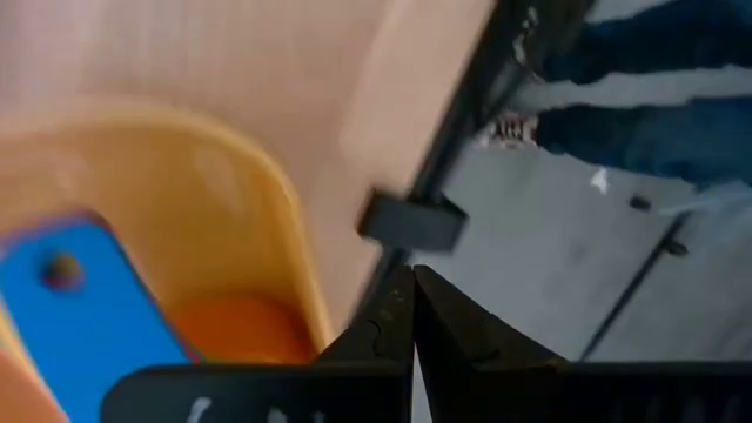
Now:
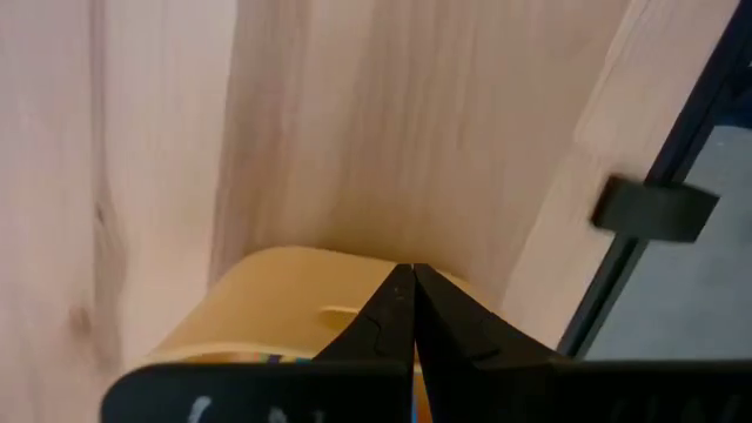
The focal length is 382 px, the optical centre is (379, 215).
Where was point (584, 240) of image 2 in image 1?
[355, 248]
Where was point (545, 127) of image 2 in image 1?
[307, 137]
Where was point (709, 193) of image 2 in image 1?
[460, 210]
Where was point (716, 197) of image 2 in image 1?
[465, 216]
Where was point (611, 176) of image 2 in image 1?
[373, 190]
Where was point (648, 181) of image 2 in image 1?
[409, 196]
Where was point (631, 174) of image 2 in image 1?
[394, 189]
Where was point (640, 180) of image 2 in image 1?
[403, 195]
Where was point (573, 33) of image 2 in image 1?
[328, 51]
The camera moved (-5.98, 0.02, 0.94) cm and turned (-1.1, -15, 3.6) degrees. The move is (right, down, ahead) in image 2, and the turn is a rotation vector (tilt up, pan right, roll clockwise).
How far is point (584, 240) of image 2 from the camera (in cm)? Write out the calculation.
Match in image 1: (355, 248)
Lens distortion: small
Corrected for the turn = (355, 248) rotated by (1.1, 15, -3.6) degrees = (458, 239)
Disparity in x = 458 − 584 = -126 px
Pixels from centre = 458 − 379 = 79 px
Depth = (focal length × move right − pixels from centre × move ahead) / disparity = (382 × (-5.98) − 79 × 0.94) / (-126) = (-2284.36 − 74.26) / (-126) = -2358.62 / (-126) = 18.7 cm
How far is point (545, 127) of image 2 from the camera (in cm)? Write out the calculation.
Match in image 1: (307, 137)
Lens distortion: small
Corrected for the turn = (307, 137) rotated by (1.1, 15, -3.6) degrees = (403, 132)
Disparity in x = 403 − 545 = -142 px
Pixels from centre = 403 − 379 = 24 px
Depth = (focal length × move right − pixels from centre × move ahead) / disparity = (382 × (-5.98) − 24 × 0.94) / (-142) = (-2284.36 − 22.56) / (-142) = -2306.92 / (-142) = 16.2 cm
